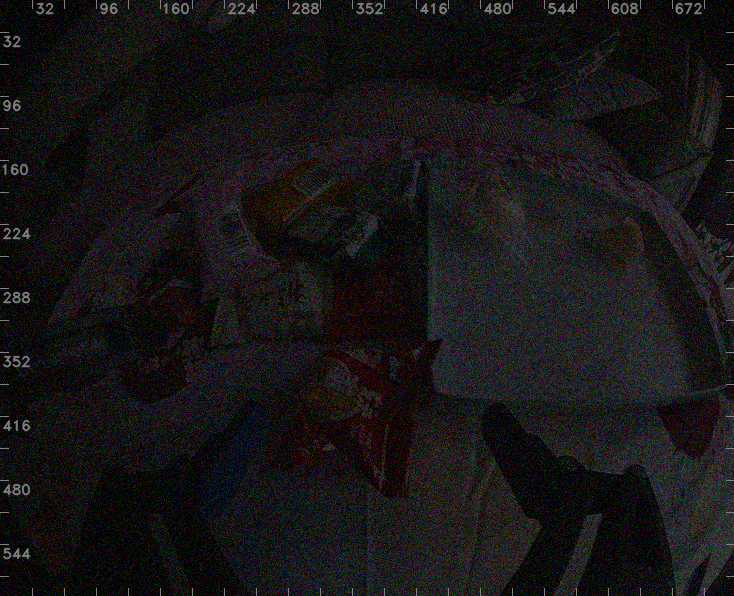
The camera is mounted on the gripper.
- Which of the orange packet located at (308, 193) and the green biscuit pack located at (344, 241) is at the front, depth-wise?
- The green biscuit pack
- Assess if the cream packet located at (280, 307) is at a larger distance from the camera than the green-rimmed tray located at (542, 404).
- Yes
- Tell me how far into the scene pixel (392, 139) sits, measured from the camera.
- Approximately 13.3in
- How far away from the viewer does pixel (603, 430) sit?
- Approximately 4.9in
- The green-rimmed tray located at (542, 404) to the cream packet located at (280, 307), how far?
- Approximately 6.4in
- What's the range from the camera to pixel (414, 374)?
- Approximately 4.7in
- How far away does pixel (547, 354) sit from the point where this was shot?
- Approximately 6.1in
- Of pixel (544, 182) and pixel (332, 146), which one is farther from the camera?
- Pixel (332, 146)
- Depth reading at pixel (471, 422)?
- Approximately 5.6in
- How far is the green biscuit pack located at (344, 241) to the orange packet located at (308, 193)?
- Approximately 2.9in
